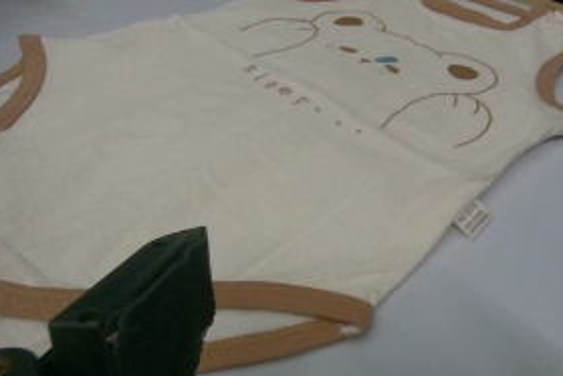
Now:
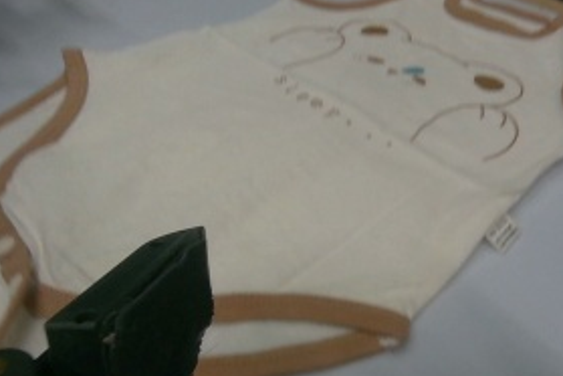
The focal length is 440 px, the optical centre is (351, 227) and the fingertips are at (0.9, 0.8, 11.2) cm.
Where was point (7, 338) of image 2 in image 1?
out of view
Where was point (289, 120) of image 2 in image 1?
[256, 107]
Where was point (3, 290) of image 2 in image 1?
out of view
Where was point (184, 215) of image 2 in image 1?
[139, 202]
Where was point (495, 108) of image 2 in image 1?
[468, 96]
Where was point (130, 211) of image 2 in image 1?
[81, 198]
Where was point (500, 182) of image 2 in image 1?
[471, 168]
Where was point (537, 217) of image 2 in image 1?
[509, 203]
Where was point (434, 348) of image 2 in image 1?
[401, 337]
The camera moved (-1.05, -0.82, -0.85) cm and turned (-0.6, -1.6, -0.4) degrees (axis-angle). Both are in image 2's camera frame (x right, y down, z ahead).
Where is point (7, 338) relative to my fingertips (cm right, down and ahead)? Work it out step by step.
In image 1: out of view, so can't triangulate
Depth: about 16.2 cm
Right of the camera = (x - centre x) * depth / focal length = (7 - 351) * 16.2 / 440 = -12.7 cm
Down from the camera = (y - centre y) * depth / focal length = (338 - 227) * 16.2 / 440 = 4.1 cm
From the fingertips = (right, down, depth) - fingertips = (-12.7, 4.1, 16.2) - (0.9, 0.8, 11.2) = (-13.6, 3.3, 5.0) cm
Is that point where the fingertips would close? no
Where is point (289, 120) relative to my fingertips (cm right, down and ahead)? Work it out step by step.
In image 1: (256, 107)
Lens distortion: small
With the camera's turn undone = (256, 107) rotated by (0.6, 1.6, 0.4) degrees = (269, 102)
Shift in x = 269 - 289 = -20 px
Pixels from centre = 269 - 351 = -82 px
Depth = (focal length * move right - pixels from centre * move ahead) / shift = (440 * (-1.05) - (-82) * (-0.85)) / (-20) = (-462 - 69.7) / (-20) = -531.7 / (-20) = 26.6 cm
Right of the camera = (x - centre x) * depth / focal length = (289 - 351) * 26.6 / 440 = -3.7 cm
Down from the camera = (y - centre y) * depth / focal length = (120 - 227) * 26.6 / 440 = -6.5 cm
From the fingertips = (right, down, depth) - fingertips = (-3.7, -6.5, 26.6) - (0.9, 0.8, 11.2) = (-4.6, -7.3, 15.4) cm
Is that point where the fingertips would close? no
